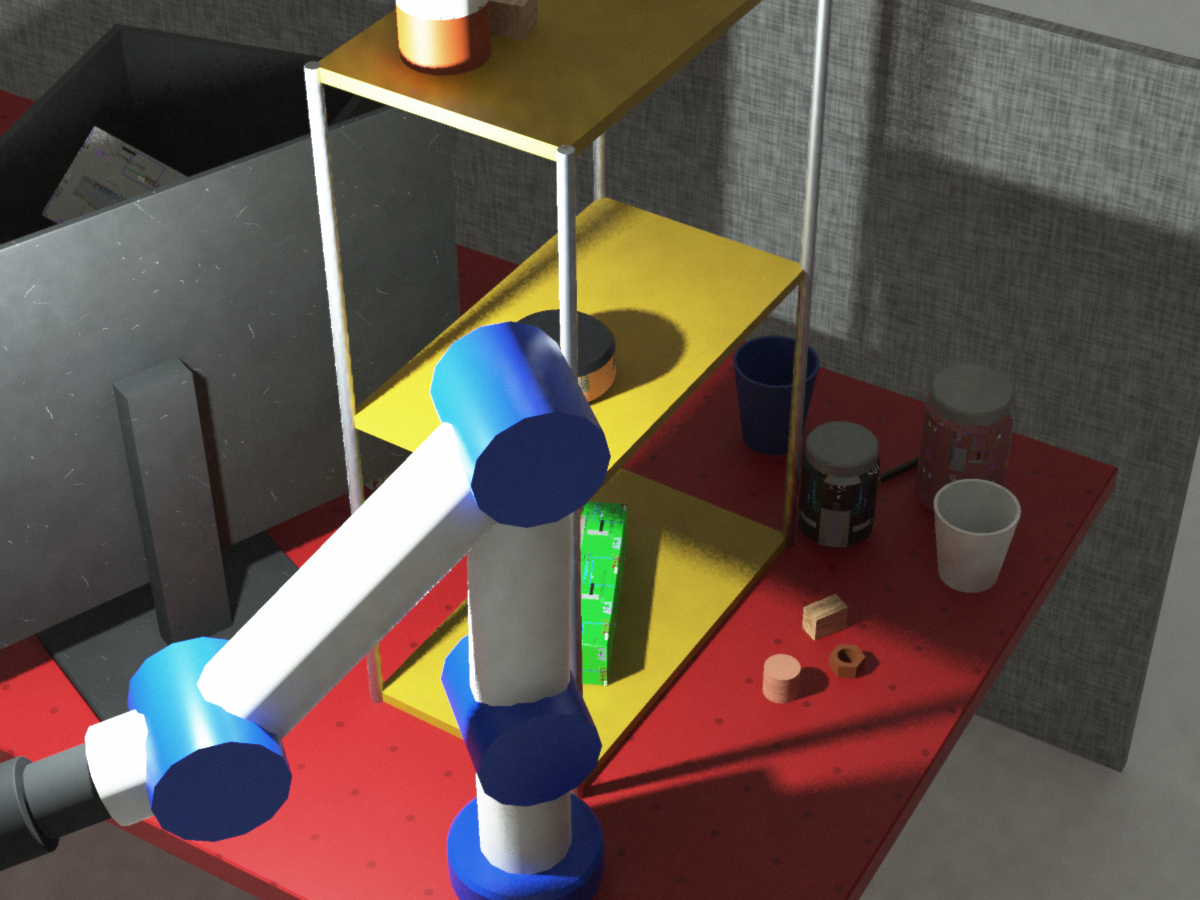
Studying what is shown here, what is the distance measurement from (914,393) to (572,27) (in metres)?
1.089

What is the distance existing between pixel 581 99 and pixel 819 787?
2.030ft

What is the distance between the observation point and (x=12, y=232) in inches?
81.27

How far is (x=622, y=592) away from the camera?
1847mm

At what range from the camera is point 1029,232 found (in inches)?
87.53

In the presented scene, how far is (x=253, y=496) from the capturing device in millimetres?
1791

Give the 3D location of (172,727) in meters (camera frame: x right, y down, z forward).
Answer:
(-0.270, 0.175, 1.353)

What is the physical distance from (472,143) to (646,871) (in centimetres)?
117.9

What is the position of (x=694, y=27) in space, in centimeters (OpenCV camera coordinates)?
(6.3, -28.1, 142.6)

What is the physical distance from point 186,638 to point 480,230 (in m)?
0.971

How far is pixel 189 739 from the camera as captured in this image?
1.340 m

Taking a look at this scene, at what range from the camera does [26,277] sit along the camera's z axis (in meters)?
1.541

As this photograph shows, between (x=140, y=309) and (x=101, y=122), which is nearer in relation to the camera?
(x=140, y=309)

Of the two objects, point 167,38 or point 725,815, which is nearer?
point 725,815

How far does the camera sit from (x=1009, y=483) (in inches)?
77.60

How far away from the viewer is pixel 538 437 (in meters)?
1.301

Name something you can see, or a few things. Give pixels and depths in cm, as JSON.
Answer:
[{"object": "box", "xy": [601, 584], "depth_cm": 178.8}, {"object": "cylinder", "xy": [781, 678], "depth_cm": 174.3}]

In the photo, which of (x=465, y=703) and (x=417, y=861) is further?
(x=417, y=861)
